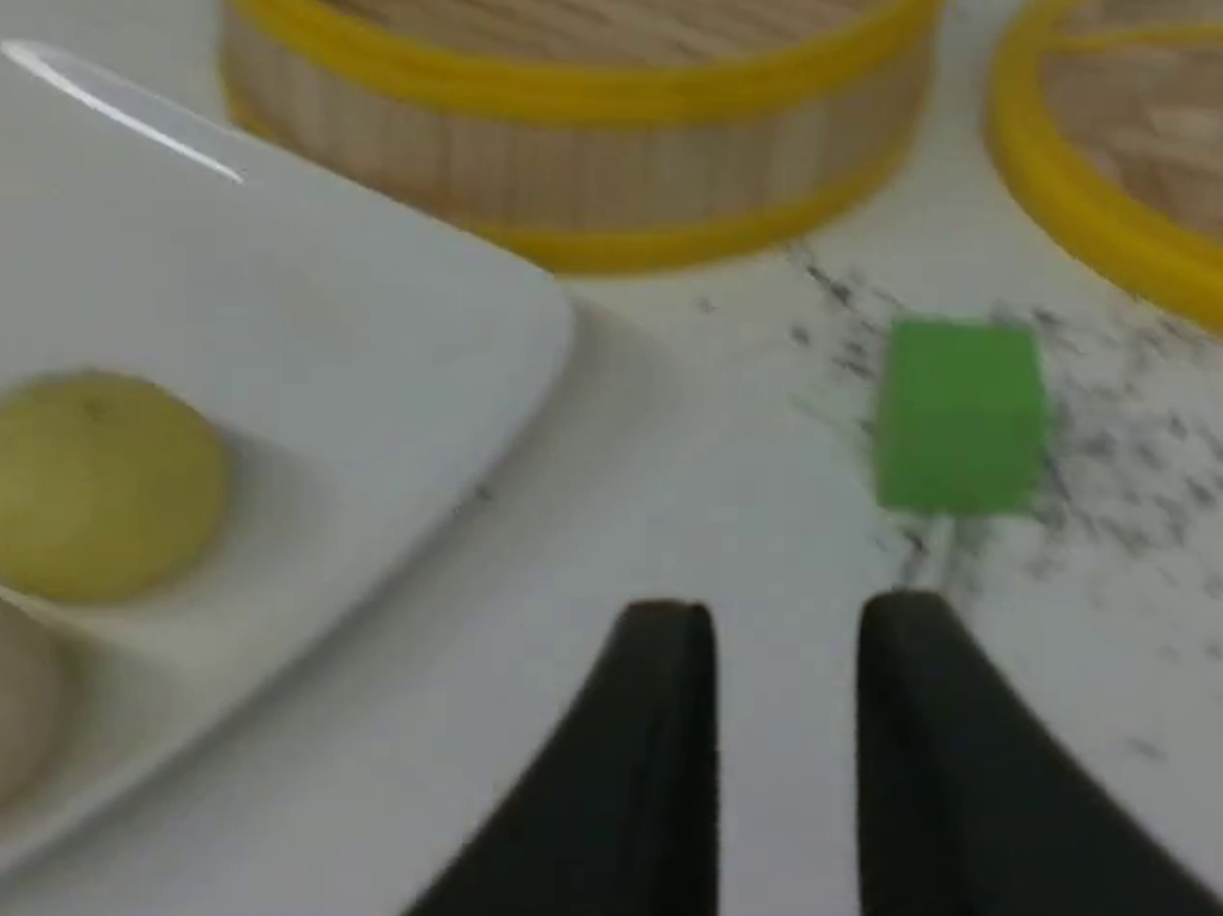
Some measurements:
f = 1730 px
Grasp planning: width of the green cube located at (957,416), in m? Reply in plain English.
The real width of the green cube located at (957,416) is roughly 0.040 meters.
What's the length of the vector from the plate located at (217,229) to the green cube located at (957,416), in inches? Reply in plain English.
The distance from the plate located at (217,229) to the green cube located at (957,416) is 8.3 inches.
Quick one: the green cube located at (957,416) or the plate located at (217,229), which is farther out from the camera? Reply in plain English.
Between the plate located at (217,229) and the green cube located at (957,416), the more distant from the lens is the plate.
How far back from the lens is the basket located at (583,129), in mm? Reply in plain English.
The range from the camera to the basket located at (583,129) is 446 millimeters.
